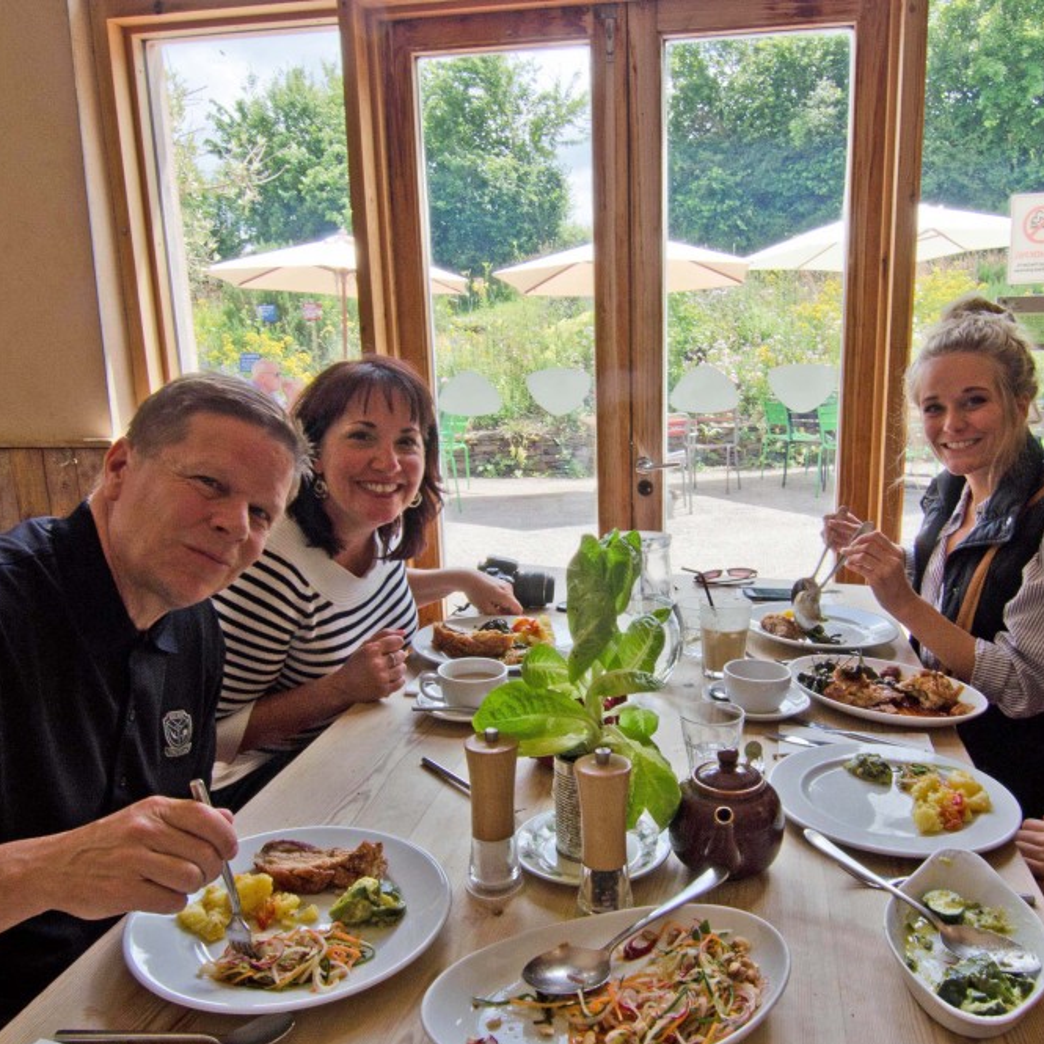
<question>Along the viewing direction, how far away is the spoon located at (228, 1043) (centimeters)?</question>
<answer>Looks like 89.9 cm.</answer>
